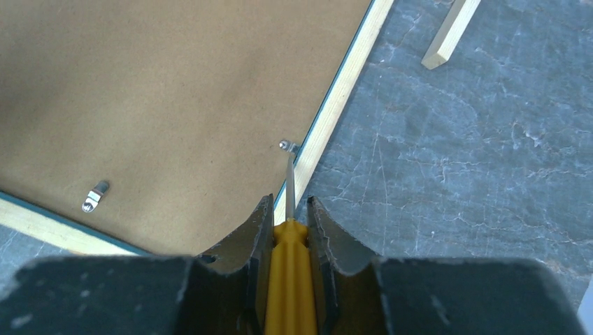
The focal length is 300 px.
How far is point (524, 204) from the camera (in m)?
0.290
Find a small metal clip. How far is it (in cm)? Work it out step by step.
Location: (97, 192)
Endpoints: (84, 211), (105, 180)
Apparent size = sqrt((105 - 84)^2 + (211 - 180)^2) = 37 px
Actual size ≈ 2.6 cm
Depth = focal length * actual size / apparent size = 300 * 2.6 / 37 = 21.1 cm
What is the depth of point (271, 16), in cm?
23.8
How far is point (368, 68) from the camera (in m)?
0.262
